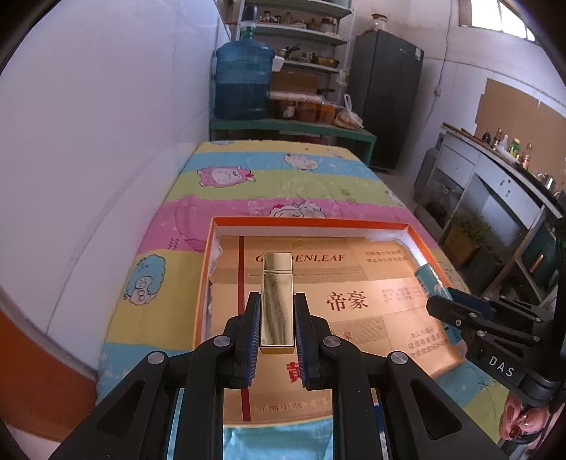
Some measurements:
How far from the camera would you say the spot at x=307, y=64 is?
145.1 centimetres
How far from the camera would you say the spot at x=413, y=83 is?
137.2 centimetres
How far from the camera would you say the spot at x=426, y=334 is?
19.6 centimetres
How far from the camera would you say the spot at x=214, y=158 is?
50.0 centimetres
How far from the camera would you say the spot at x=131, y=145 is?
21.9 centimetres
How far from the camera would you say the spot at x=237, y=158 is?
50.5 centimetres
